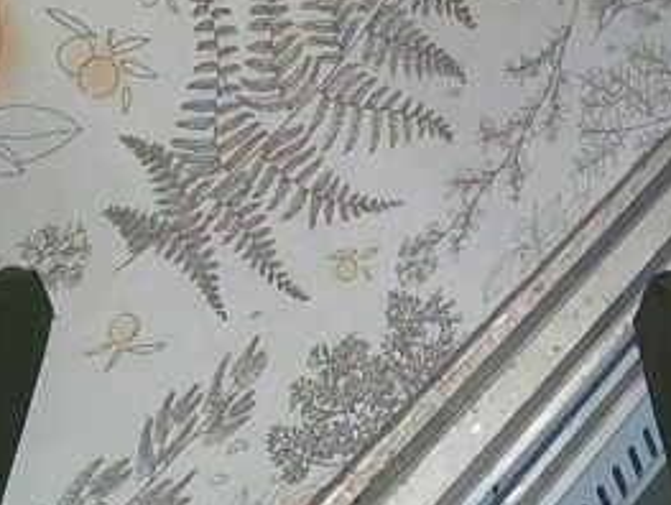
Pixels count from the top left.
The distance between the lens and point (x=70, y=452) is 26 cm.
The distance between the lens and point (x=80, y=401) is 26 cm.
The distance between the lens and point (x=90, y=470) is 27 cm.
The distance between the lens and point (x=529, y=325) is 36 cm.
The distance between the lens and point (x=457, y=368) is 35 cm.
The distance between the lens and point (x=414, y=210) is 32 cm.
